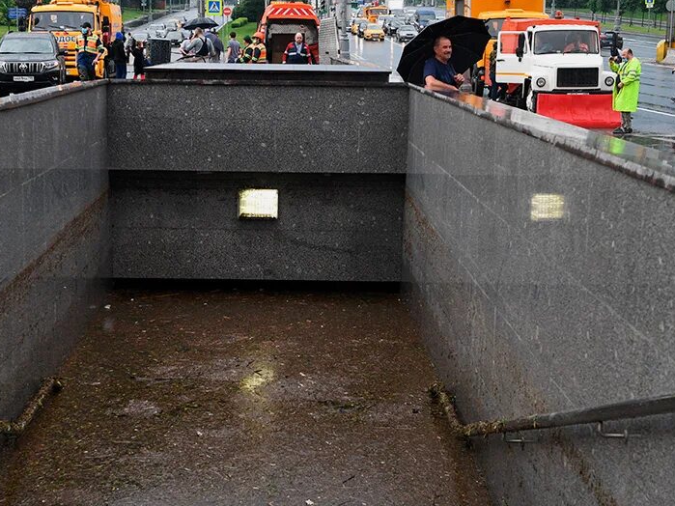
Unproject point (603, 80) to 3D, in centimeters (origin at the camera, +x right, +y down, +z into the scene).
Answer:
(594, -386, 2721)

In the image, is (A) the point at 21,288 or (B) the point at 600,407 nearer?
(B) the point at 600,407

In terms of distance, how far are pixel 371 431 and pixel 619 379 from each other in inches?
198

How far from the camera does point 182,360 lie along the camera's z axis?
444 inches

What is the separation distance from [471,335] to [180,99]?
6.42m

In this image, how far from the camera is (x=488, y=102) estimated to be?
9.31 metres

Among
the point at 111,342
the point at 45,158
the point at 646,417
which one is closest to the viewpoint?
the point at 646,417

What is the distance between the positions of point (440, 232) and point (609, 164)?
5.75 meters

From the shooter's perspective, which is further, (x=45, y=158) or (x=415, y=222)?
(x=415, y=222)

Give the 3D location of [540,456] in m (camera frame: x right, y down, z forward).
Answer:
(1.03, 1.03, 6.09)

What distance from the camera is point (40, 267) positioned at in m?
9.57

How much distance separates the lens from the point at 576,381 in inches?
208

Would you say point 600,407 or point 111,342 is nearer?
point 600,407

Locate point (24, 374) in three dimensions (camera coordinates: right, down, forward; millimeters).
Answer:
(-2393, 926, 9028)

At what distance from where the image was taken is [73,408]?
9.70 meters

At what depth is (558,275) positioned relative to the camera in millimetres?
5759

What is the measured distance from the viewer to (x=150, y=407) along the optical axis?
9.78 meters

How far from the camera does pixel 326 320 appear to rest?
13305 mm

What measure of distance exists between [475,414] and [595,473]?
11.7 feet

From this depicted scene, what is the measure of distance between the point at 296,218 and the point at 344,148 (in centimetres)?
114

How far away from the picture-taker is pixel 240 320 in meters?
13.1

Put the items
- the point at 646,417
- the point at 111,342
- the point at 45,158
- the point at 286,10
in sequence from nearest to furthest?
the point at 646,417, the point at 45,158, the point at 111,342, the point at 286,10

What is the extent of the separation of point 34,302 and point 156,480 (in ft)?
6.73
